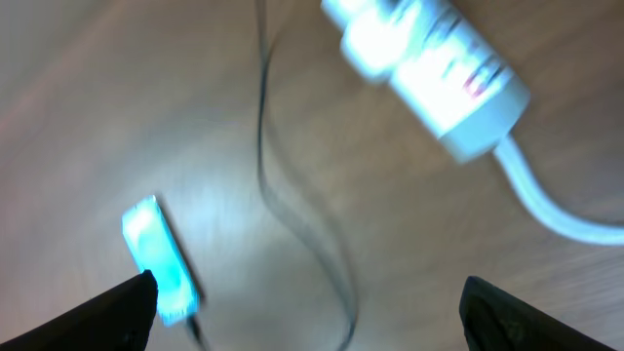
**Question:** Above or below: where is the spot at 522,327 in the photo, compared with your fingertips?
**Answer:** Below

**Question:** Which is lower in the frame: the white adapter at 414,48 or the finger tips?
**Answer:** The finger tips

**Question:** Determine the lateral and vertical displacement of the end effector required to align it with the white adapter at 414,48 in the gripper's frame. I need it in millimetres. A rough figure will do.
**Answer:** Right: 89mm; up: 58mm

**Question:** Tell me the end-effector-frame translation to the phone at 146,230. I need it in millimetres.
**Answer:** Left: 208mm; down: 160mm; forward: 262mm

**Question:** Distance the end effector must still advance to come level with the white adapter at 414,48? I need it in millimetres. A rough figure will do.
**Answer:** 219mm

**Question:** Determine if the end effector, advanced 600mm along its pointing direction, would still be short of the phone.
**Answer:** No

